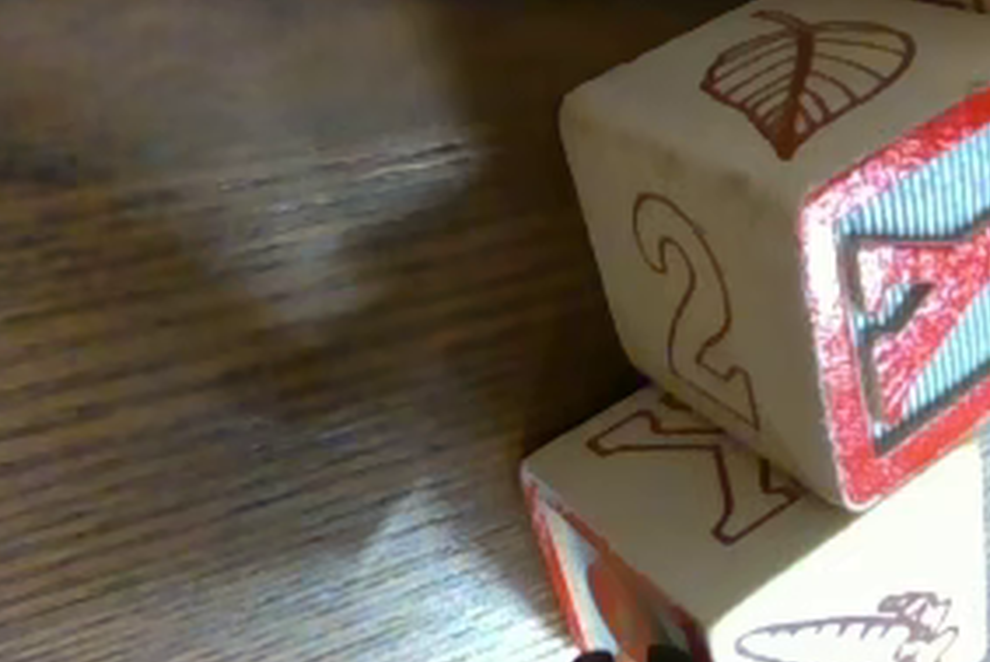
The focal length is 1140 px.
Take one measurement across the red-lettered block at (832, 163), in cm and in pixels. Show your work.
Physical size ≈ 4.1 cm
Endpoints: (754, 5), (966, 431)
Apparent size = √((966 - 754)² + (431 - 5)²) = 476 px
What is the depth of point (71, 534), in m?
0.085
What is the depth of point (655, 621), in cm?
9.5
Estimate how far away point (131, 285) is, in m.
0.082
